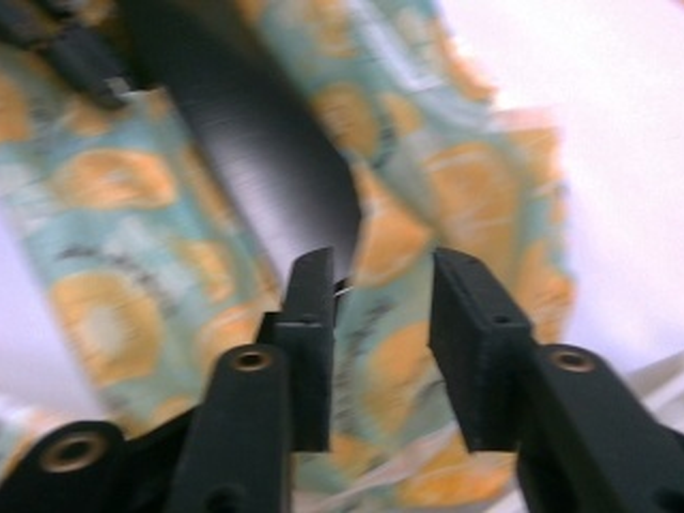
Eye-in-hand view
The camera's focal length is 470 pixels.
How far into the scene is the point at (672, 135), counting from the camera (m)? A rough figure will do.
0.27 metres, roughly.
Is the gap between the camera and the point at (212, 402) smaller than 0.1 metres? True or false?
True.
